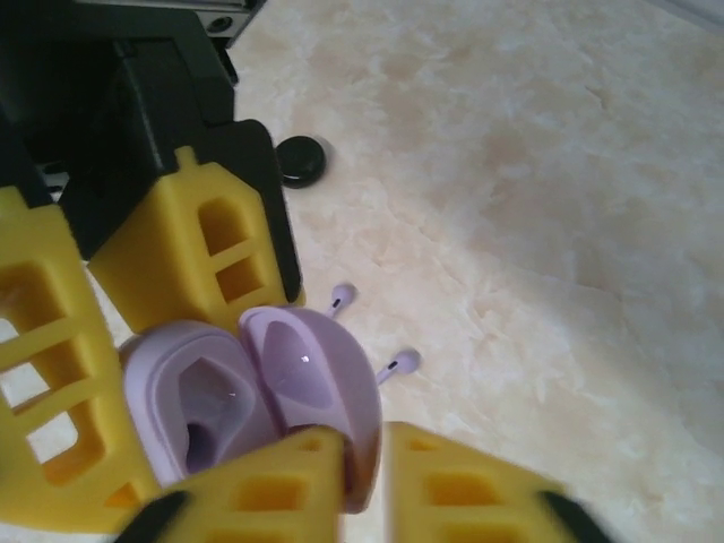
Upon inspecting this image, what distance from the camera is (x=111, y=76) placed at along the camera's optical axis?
2.86 inches

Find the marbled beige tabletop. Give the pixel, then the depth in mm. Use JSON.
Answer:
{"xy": [543, 170], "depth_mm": 361}

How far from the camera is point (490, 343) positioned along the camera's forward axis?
318mm

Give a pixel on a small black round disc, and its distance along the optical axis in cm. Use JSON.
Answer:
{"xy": [301, 158], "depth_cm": 37.7}

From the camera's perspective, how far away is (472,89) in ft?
1.314

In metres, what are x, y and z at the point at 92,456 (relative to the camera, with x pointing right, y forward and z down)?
(-0.043, 0.071, 0.029)

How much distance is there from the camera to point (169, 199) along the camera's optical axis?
0.076m

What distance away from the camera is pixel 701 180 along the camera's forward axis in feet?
1.112

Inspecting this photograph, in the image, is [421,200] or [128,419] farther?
[421,200]

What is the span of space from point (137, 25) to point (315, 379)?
6.6cm

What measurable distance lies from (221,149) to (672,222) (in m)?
0.359

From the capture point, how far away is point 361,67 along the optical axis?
42.9 cm

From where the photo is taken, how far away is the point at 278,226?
95 mm

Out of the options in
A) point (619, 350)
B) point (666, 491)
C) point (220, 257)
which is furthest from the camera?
point (619, 350)

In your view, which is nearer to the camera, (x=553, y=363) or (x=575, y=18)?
(x=553, y=363)

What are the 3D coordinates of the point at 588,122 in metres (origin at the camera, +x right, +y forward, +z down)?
(0.191, 0.371, -0.129)

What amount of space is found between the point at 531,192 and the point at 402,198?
0.339 ft

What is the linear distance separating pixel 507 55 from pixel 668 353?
0.945 feet

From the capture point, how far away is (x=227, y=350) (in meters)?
0.079
